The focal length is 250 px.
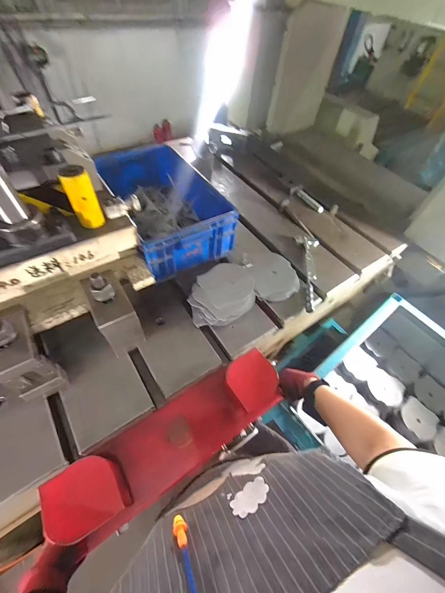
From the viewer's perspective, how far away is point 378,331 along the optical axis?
1.240 metres

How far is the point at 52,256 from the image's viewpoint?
53.0 centimetres

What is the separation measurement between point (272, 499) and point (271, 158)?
4.717 feet

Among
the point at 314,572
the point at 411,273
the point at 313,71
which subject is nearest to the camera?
the point at 314,572

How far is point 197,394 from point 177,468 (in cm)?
16.2

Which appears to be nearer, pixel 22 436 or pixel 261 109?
pixel 22 436

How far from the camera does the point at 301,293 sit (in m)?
0.810

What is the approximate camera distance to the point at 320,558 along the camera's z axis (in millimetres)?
193

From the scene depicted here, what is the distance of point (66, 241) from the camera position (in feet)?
1.749

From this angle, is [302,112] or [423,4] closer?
[423,4]

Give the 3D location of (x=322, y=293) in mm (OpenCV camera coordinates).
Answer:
(345, -10, 856)

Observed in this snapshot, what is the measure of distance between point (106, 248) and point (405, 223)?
1.246 meters

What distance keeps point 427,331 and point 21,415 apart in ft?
4.735

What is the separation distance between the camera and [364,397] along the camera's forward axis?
1104mm

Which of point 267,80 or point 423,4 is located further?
point 267,80

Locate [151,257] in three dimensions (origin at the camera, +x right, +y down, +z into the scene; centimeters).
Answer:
(-20.0, -10.9, 70.5)

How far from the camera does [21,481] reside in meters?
0.580

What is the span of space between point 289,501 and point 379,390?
1.093 meters

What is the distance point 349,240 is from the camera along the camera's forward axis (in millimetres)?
1045

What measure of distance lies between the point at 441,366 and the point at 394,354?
0.182 meters

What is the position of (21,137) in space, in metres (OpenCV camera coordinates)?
(-0.416, -0.329, 0.516)

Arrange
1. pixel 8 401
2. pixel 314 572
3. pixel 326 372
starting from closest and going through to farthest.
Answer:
1. pixel 314 572
2. pixel 8 401
3. pixel 326 372

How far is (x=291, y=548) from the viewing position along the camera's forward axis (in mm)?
203
